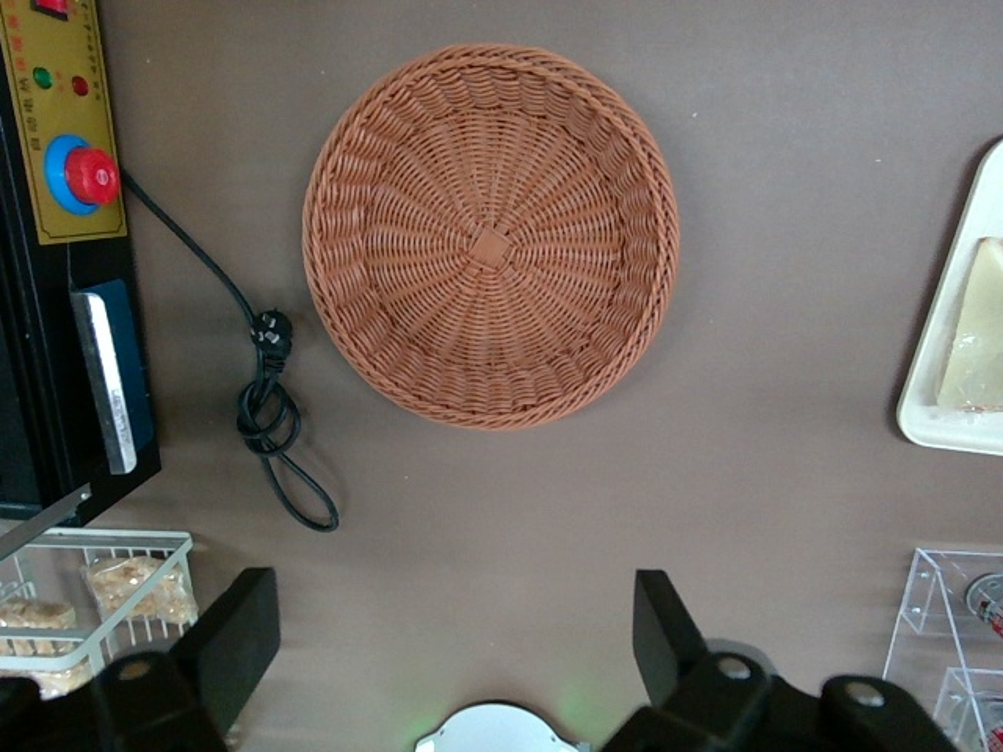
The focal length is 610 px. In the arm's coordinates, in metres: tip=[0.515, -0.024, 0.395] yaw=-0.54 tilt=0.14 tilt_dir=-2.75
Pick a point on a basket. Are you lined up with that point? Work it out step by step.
Basket: at (492, 226)
Spot straight below the gripper: (525, 323)
Error right in the picture: about -0.027 m
Error up in the picture: about 0.082 m
Picture right, in the arm's axes = (cos(yaw), sin(yaw)) = (cos(-0.54), sin(-0.54)) = (0.858, -0.514)
Picture up, in the arm's axes = (-sin(yaw), cos(yaw)) = (0.514, 0.858)
Move = error right * picture right + error up * picture up = -0.027 * (0.858, -0.514) + 0.082 * (0.514, 0.858) = (0.019, 0.084) m
Target = tip + move = (0.515, -0.024) + (0.019, 0.084) = (0.534, 0.060) m
Length of the move = sqrt(0.019^2 + 0.084^2) = 0.086 m
Lined up (within 0.02 m)? 0.086 >= 0.02, so no
